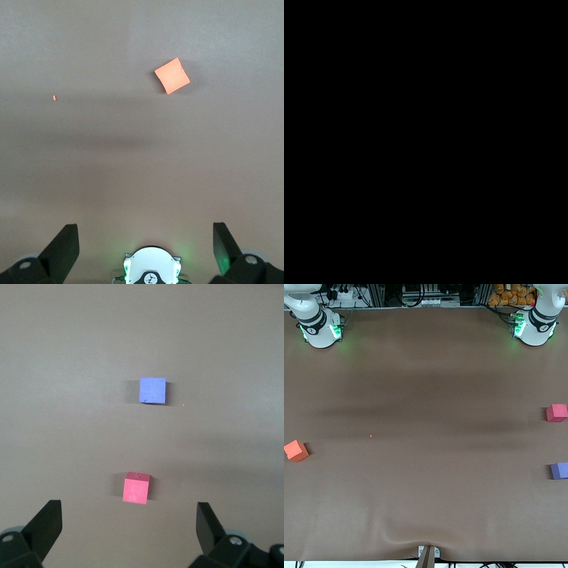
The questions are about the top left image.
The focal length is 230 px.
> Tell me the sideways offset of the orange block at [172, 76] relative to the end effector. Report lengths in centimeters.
right: 4.2 centimetres
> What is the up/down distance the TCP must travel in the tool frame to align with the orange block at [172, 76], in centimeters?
up: 17.5 centimetres
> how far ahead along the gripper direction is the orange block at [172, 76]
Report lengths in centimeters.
41.2 centimetres
